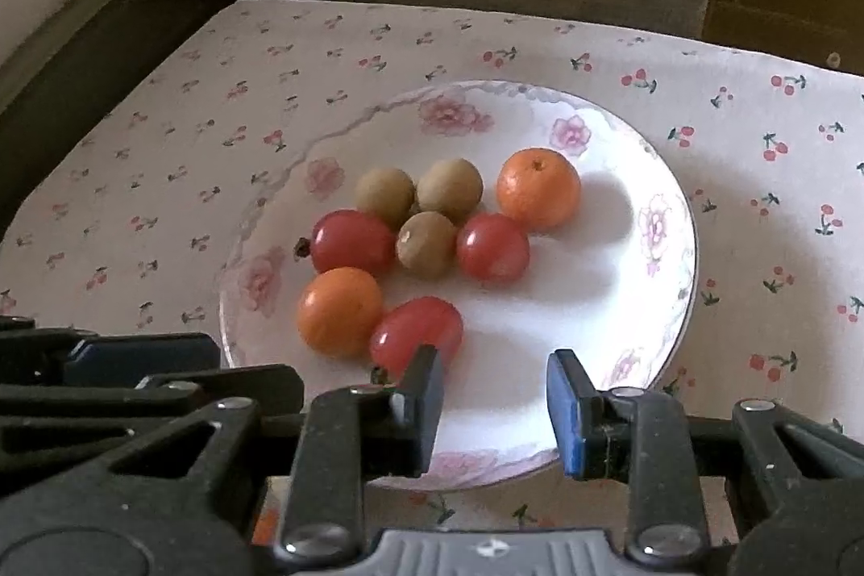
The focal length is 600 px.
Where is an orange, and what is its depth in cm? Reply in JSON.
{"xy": [537, 188], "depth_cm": 23.7}
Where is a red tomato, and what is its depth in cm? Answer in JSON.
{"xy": [492, 249], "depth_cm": 22.8}
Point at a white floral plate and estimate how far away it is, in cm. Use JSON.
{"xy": [604, 290], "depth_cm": 23.1}
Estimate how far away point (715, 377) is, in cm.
21.0
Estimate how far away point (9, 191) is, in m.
0.316
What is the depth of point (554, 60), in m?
0.324
